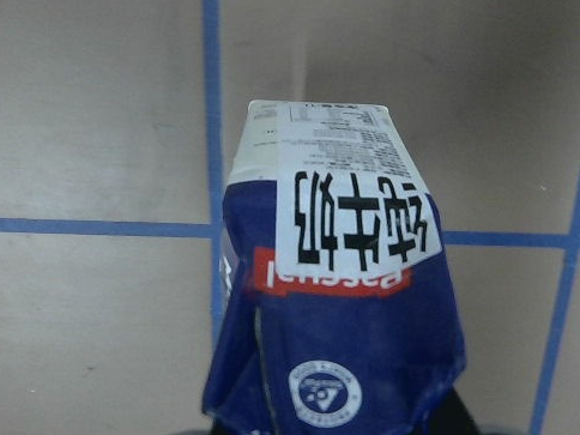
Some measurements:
From where the picture was taken, the spot at pixel (265, 65) is about 33cm away.
The spot at pixel (502, 412) lies at roughly 42cm from the camera.
The camera sees the spot at pixel (281, 405) at a depth of 13cm.
The distance between the camera and the spot at pixel (303, 195) comes out to 17cm.
From where the picture was taken, the spot at pixel (24, 31) is about 32cm away.
Looking through the camera, the spot at pixel (2, 424) is about 43cm away.
The spot at pixel (487, 287) sits 38cm from the camera.
Between the spot at pixel (303, 195) and the spot at pixel (487, 287), the distance is 26cm.
